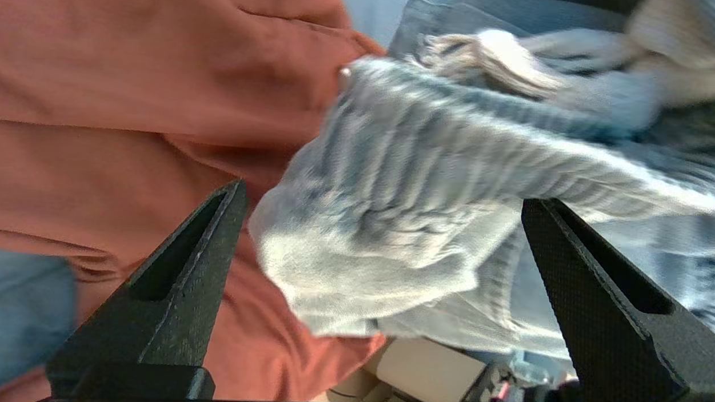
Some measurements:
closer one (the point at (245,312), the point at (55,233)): point at (55,233)
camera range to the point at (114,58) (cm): 23
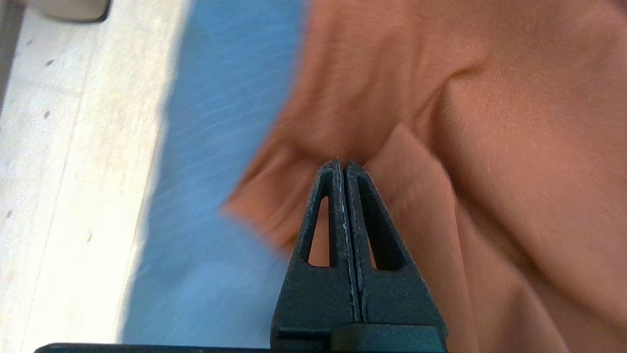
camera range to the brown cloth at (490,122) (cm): 16
